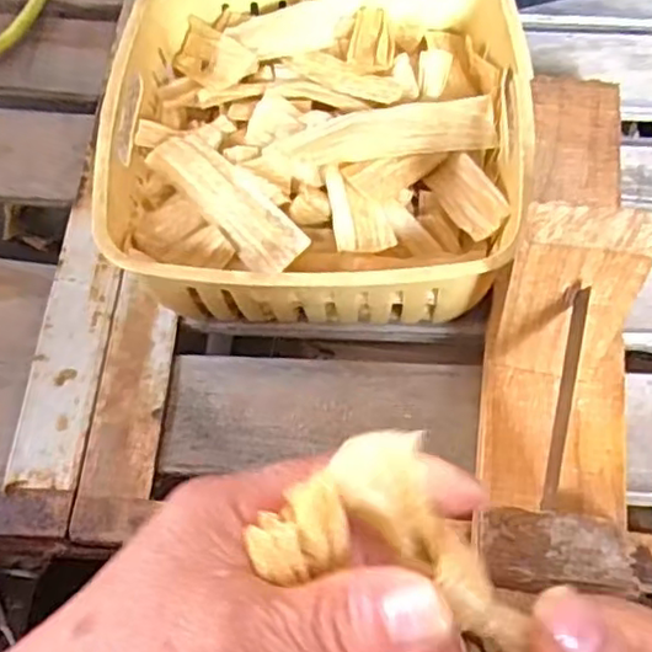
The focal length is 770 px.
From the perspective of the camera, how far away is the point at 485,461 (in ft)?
1.074

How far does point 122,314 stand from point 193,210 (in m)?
0.075

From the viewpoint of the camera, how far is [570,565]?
0.297 metres

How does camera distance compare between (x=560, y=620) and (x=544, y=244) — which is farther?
(x=544, y=244)

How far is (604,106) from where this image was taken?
401 millimetres

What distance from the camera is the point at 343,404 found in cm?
36.5

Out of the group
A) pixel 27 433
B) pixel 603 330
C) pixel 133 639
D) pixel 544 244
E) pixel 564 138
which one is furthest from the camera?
pixel 564 138

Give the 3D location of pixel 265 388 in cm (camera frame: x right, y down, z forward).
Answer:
(-2.9, 3.0, 37.0)

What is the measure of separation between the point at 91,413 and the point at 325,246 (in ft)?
0.449

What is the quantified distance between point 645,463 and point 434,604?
0.200 meters

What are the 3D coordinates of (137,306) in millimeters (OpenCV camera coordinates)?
(-95, -10, 387)

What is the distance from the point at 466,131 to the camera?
357 millimetres

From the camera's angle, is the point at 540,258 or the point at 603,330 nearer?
the point at 540,258

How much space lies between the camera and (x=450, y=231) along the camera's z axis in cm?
34.5

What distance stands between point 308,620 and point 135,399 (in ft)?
0.654

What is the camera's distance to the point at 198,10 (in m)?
0.398

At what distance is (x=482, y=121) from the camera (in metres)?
0.360

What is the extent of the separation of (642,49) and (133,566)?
1.340 feet

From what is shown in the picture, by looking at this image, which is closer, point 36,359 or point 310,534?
point 310,534

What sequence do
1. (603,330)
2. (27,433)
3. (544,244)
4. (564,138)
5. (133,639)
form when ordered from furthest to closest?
1. (564,138)
2. (27,433)
3. (603,330)
4. (544,244)
5. (133,639)

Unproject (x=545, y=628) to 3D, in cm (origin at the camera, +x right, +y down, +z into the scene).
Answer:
(5.6, 7.7, 20.1)

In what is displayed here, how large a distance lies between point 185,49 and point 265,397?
0.619 ft

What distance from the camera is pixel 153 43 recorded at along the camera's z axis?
0.376m
